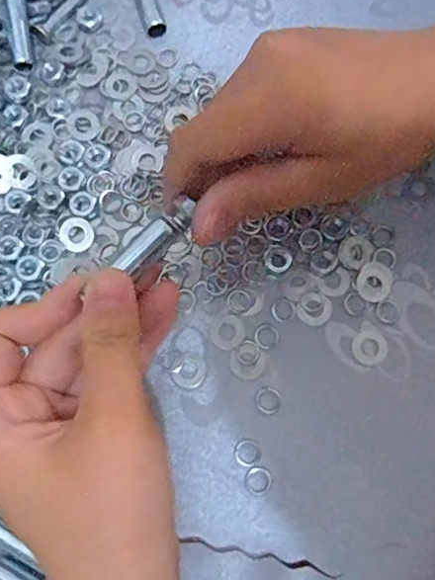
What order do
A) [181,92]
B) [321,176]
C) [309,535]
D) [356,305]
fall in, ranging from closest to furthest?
[321,176], [309,535], [356,305], [181,92]

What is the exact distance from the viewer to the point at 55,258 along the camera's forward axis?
267 millimetres

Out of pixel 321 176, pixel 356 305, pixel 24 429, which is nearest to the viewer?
pixel 24 429

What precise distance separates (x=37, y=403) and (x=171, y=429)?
0.251 feet

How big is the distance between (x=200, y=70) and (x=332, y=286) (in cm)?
13.4

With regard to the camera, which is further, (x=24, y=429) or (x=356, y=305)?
(x=356, y=305)

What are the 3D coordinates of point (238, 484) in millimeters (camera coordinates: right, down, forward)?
(9, 86, 244)

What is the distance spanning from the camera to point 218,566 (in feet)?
0.773

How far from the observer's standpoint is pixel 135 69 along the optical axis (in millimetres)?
297

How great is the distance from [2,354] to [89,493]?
0.057 meters

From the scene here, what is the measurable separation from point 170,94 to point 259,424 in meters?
0.174

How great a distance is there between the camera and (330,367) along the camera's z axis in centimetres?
25.8

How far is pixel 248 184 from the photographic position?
7.89 inches

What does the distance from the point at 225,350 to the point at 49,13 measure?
0.673 ft

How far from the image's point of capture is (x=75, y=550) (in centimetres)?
17.0

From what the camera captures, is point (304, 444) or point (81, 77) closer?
point (304, 444)

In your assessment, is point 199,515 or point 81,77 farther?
point 81,77

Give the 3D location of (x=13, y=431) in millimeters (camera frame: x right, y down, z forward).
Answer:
(-66, 45, 178)

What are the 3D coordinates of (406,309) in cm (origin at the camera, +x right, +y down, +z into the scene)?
(9.0, 0.9, 26.4)

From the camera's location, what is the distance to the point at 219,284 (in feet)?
0.876

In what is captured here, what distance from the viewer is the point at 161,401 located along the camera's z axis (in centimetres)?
25.4

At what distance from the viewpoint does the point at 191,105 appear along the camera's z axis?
0.288 m

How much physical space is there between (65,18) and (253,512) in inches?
10.66
